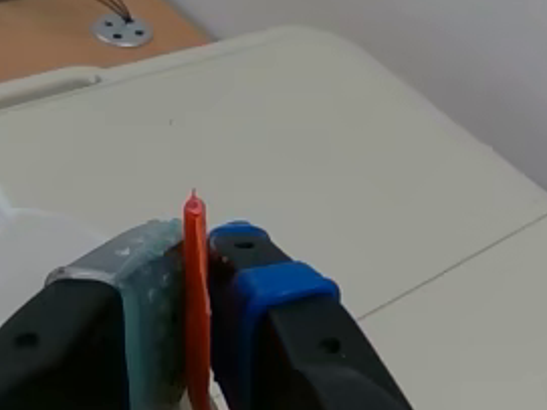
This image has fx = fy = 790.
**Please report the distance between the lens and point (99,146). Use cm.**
51.7 centimeters

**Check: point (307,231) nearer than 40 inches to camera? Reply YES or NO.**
YES

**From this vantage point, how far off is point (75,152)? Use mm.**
510 millimeters

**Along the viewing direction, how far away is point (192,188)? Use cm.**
50.4 centimeters

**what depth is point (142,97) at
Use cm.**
56.2 centimeters

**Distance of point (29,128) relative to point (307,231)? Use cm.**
19.3 centimeters

